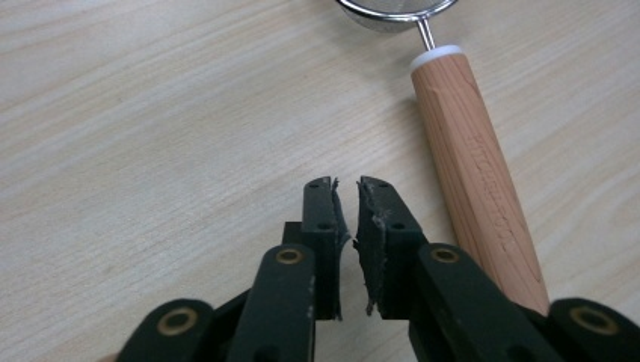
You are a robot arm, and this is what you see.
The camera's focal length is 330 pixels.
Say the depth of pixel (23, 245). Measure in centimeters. ~16.3 centimeters
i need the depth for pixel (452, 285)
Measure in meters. ~0.064 meters
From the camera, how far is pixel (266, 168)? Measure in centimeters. ~18.5 centimeters
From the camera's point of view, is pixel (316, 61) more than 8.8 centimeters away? Yes
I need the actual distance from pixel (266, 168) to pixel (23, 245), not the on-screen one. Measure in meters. ~0.127 meters
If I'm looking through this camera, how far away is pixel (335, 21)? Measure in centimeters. ~21.6 centimeters
